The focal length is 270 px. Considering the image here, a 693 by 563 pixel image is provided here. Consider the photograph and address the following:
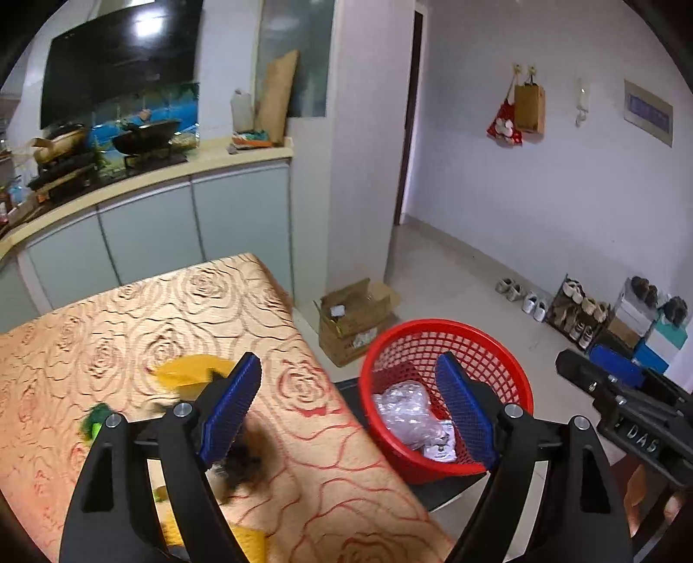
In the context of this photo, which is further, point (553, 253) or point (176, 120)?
point (553, 253)

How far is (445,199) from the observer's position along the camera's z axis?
6.510ft

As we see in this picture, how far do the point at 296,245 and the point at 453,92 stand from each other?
1697 millimetres

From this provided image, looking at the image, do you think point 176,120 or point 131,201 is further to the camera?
point 176,120

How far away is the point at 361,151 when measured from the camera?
78.0 centimetres

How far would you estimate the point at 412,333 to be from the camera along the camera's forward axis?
1.088 ft

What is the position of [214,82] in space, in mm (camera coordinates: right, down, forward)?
(-670, -1048, 929)

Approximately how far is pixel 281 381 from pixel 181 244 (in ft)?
2.718

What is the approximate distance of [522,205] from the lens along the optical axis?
146.1cm

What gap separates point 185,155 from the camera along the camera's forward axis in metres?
0.891

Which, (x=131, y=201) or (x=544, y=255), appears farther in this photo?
(x=544, y=255)

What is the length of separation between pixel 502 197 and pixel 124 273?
2.166 m

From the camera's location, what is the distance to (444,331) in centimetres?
33.6

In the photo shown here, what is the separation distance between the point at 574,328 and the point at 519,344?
0.459 meters

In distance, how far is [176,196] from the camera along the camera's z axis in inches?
28.73

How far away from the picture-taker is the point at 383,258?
1.135 m

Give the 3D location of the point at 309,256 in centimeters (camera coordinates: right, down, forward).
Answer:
(-14.2, -12.6, 104.3)
